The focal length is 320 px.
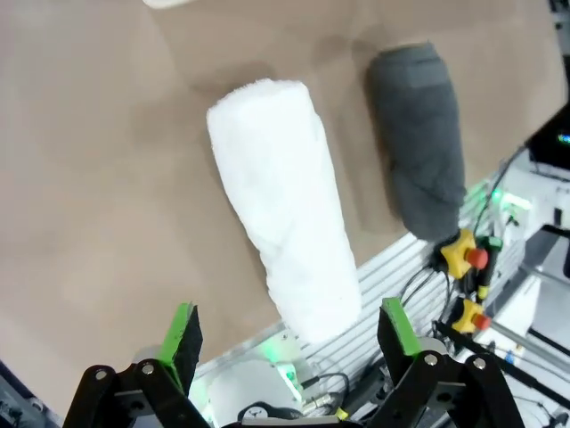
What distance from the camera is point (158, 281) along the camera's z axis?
273 millimetres

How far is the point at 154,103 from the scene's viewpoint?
23.5cm

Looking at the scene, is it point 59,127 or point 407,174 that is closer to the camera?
point 59,127

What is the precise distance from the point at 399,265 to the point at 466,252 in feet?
0.501

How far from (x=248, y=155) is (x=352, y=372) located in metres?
0.567

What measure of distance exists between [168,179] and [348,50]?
0.700 feet

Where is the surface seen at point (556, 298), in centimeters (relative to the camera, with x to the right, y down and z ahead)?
(223.0, 65.0, 191.7)

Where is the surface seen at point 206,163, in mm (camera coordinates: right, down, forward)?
(-66, -47, 266)

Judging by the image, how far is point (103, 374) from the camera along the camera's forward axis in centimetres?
8.4

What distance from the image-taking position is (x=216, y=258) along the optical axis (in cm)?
29.1

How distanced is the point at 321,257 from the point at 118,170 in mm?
177

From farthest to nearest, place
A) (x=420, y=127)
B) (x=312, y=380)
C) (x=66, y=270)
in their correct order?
(x=312, y=380) → (x=420, y=127) → (x=66, y=270)

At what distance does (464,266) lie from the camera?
59.8 cm

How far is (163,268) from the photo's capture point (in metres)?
0.272

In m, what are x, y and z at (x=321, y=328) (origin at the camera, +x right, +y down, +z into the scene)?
(0.032, 0.096, 0.272)

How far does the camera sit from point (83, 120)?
0.214 meters

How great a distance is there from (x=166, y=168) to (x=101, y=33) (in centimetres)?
13.0

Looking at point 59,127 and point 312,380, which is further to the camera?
point 312,380

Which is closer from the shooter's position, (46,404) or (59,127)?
(59,127)

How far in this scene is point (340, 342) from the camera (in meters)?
0.578

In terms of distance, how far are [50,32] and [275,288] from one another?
29.2 cm

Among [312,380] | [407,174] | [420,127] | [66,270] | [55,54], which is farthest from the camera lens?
[312,380]

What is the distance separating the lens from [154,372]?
87mm
